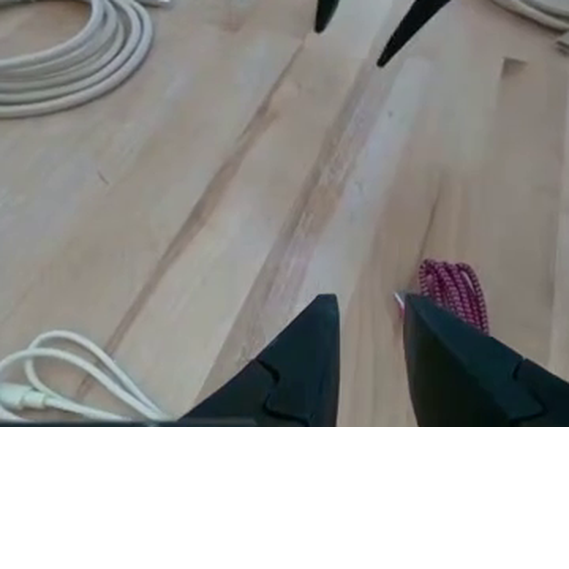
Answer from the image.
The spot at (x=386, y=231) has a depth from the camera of 27.0 cm.
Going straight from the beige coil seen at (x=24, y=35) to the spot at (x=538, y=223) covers 35.5 cm.
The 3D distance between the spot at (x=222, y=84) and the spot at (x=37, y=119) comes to 11.3 cm.
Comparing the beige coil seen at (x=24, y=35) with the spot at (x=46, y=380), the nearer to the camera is the spot at (x=46, y=380).
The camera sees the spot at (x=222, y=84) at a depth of 34.1 cm.
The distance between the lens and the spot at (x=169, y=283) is 24.6 cm.
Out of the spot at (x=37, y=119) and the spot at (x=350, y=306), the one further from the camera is the spot at (x=37, y=119).
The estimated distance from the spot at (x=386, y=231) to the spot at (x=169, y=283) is 11.3 cm.
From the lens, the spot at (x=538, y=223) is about 27.7 cm away.
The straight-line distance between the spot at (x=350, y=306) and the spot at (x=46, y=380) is 13.4 cm.
